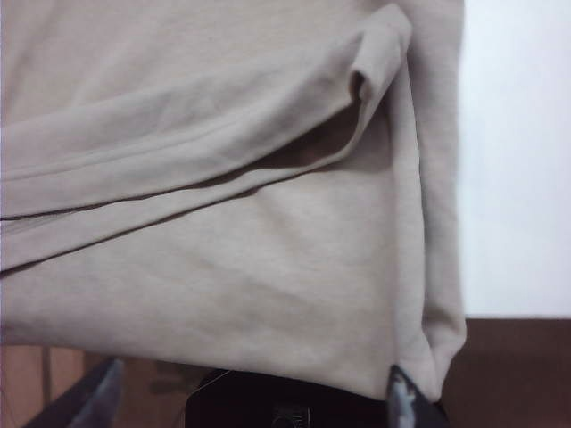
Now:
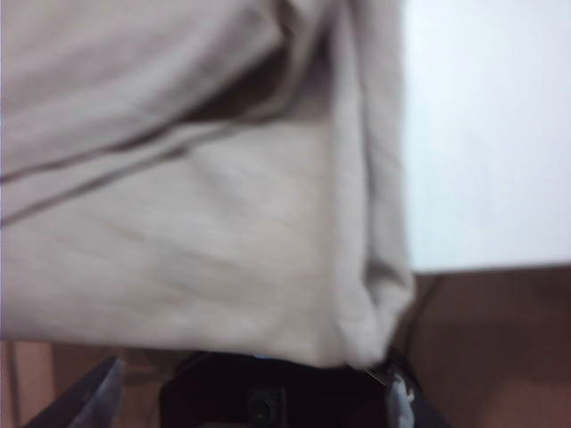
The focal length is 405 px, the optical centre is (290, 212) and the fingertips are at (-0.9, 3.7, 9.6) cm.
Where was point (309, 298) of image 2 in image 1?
[367, 335]
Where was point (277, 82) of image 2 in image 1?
[343, 138]
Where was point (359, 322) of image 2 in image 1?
[418, 362]
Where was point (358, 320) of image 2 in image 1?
[416, 360]
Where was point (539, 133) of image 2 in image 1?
out of view
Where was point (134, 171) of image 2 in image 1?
[209, 207]
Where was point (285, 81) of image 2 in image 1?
[351, 137]
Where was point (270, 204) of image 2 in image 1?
[333, 245]
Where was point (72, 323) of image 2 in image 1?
[148, 340]
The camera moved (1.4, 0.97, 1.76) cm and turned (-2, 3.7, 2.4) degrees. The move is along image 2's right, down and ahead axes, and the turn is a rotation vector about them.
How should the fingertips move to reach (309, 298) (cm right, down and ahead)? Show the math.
In image 1: (367, 335)
Lens distortion: small
Without the rotation = (367, 335) rotated by (2, -3.7, -2.4) degrees = (344, 316)
Shift in x = 344 - 309 = 35 px
Pixels from centre = 344 - 290 = 54 px
Depth = (focal length × move right - pixels from centre × move ahead) / shift = (405 × 1.4 - 54 × 1.76) / 35 = (567 - 95.04) / 35 = 471.96 / 35 = 13.5 cm
Right of the camera = (x - centre x) × depth / focal length = (309 - 290) × 13.5 / 405 = 0.6 cm
Down from the camera = (y - centre y) × depth / focal length = (298 - 212) × 13.5 / 405 = 2.9 cm
From the fingertips = (right, down, depth) - fingertips = (0.6, 2.9, 13.5) - (-0.9, 3.7, 9.6) = (1.5, -0.8, 3.9) cm
If I closed now, would that point be between the fingertips? no
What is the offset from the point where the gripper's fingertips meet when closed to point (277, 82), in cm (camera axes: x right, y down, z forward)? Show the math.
In image 1: (343, 138)
Lens distortion: small
Without the rotation = (343, 138) rotated by (2, -3.7, -2.4) degrees = (313, 122)
Shift in y = 122 - 82 = 40 px
Pixels from centre = 122 - 212 = -90 px
Depth = (focal length × move down - pixels from centre × move ahead) / shift = (405 × 0.97 - (-90) × 1.76) / 40 = (392.85 - (-158.4)) / 40 = 551.25 / 40 = 13.8 cm
Right of the camera = (x - centre x) × depth / focal length = (277 - 290) × 13.8 / 405 = -0.4 cm
Down from the camera = (y - centre y) × depth / focal length = (82 - 212) × 13.8 / 405 = -4.4 cm
From the fingertips = (right, down, depth) - fingertips = (-0.4, -4.4, 13.8) - (-0.9, 3.7, 9.6) = (0.5, -8.1, 4.2) cm
If I closed now, would that point be between the fingertips? no
